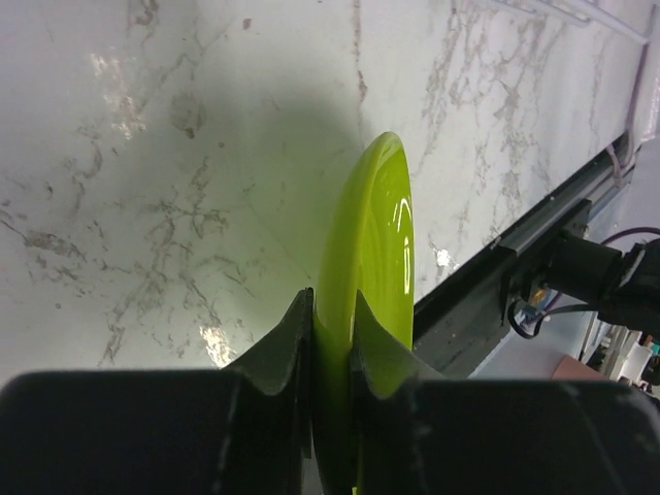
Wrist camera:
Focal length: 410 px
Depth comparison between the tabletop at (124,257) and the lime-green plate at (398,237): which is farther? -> The lime-green plate
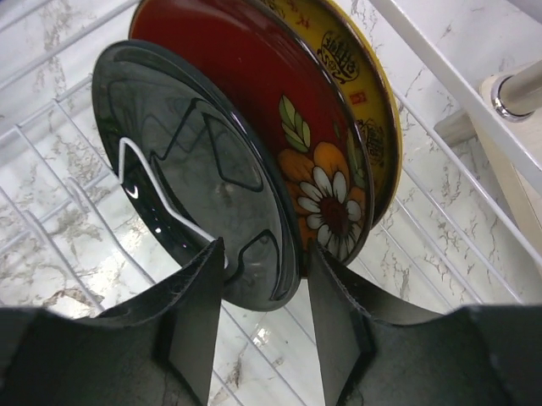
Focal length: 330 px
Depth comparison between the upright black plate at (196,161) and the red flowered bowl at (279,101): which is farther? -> The upright black plate
